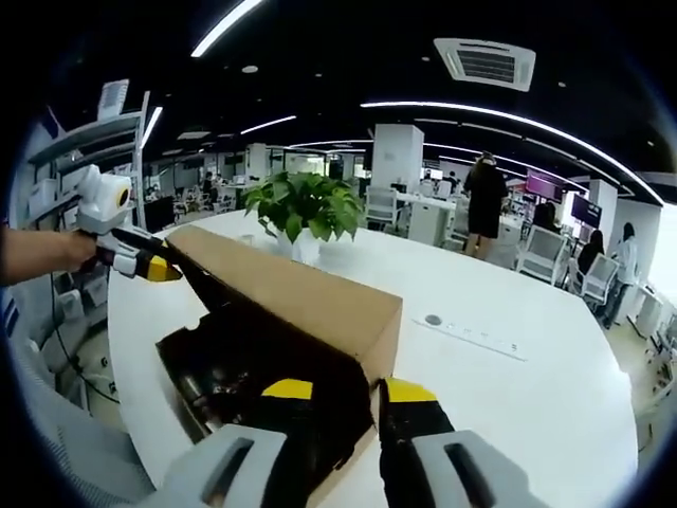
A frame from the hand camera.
* **measured depth of the point at column 515, row 149:** 4.1 m.
* **greater camera distance (the point at column 533, row 267, the point at column 447, row 188):** The point at column 447, row 188.
* **the point at column 234, row 144/the point at column 472, row 349 farther from lens:** The point at column 234, row 144.
* **the point at column 178, row 170 depth from viewpoint:** 4.4 m.
* **the point at column 451, row 156 z distance from camera:** 5.4 m.
